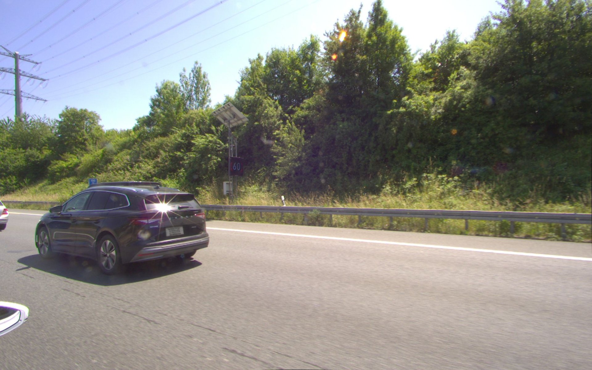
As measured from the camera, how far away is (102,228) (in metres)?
5.64

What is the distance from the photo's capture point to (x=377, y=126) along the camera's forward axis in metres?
19.2

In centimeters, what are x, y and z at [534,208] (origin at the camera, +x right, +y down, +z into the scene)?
(910, 67, 1158)

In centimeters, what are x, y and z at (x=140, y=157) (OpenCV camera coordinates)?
(-1616, -334, 3139)

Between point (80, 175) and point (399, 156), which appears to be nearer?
point (399, 156)

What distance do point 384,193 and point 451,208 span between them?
3909mm

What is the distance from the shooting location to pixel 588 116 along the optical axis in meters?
14.0

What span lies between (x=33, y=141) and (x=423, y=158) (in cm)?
6452

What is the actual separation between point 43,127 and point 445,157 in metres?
65.0

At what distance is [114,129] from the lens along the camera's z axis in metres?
46.7

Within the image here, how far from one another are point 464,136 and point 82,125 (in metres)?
52.2

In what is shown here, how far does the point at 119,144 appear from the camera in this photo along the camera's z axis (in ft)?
122

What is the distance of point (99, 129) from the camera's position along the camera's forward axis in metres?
47.2

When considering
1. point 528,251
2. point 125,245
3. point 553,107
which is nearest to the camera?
point 125,245

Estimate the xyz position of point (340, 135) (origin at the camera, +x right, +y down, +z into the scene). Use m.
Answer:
(2.60, -3.12, 17.95)

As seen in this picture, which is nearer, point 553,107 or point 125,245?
point 125,245

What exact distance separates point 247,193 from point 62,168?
113ft

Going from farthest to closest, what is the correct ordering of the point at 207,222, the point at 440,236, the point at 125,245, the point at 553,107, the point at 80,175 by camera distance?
the point at 80,175, the point at 553,107, the point at 440,236, the point at 207,222, the point at 125,245

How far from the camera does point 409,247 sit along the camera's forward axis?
8105 mm

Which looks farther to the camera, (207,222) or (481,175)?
(481,175)

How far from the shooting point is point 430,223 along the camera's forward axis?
11.7m

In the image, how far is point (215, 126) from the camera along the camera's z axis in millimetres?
27856

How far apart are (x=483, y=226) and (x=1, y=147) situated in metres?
68.4
